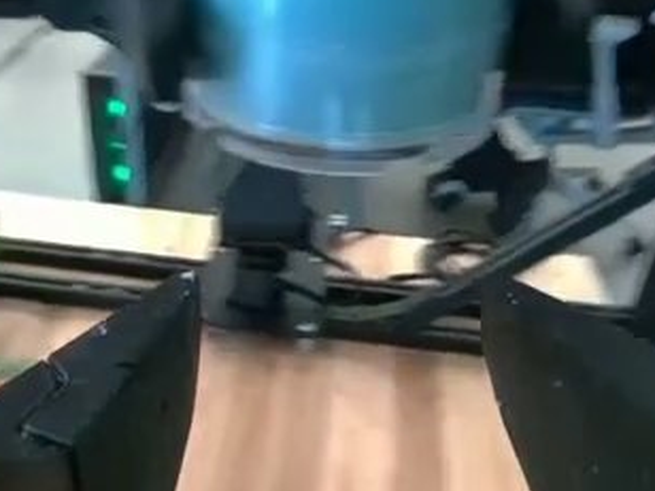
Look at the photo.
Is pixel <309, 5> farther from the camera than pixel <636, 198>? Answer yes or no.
no

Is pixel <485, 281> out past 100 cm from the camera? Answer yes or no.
no

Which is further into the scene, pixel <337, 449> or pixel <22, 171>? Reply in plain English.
Pixel <22, 171>, it's more distant.

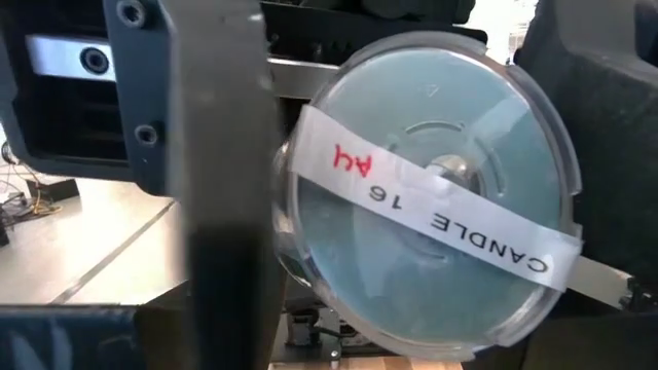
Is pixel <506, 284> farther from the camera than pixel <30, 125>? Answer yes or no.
no

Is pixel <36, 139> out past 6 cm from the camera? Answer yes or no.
yes

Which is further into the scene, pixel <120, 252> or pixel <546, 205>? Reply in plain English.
Pixel <120, 252>, it's more distant.

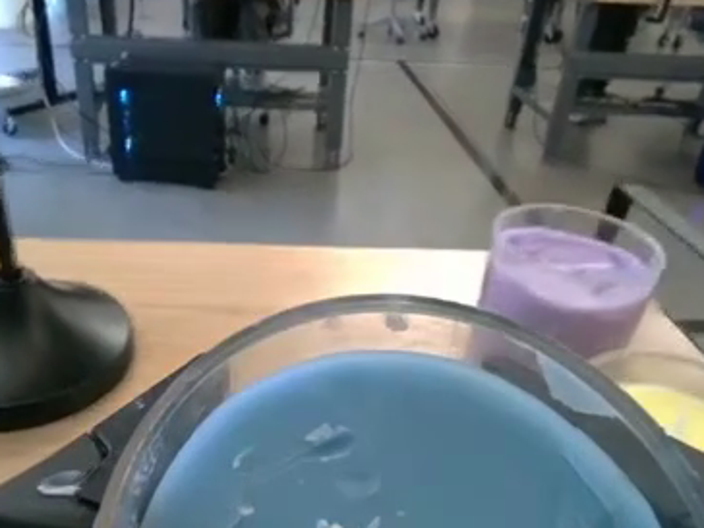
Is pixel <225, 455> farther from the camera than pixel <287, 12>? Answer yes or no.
no

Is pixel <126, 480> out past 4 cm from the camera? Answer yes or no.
yes

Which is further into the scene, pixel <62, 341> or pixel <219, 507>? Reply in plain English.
Pixel <62, 341>, it's more distant.

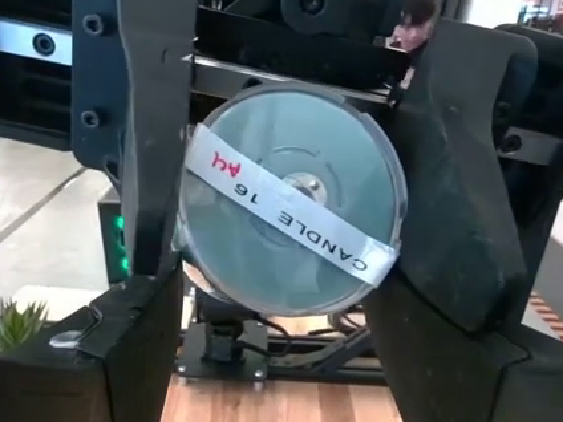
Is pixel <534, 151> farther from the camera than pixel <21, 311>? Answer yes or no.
no

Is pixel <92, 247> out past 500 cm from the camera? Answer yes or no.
no

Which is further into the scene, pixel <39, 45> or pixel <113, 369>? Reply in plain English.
Pixel <39, 45>, it's more distant.

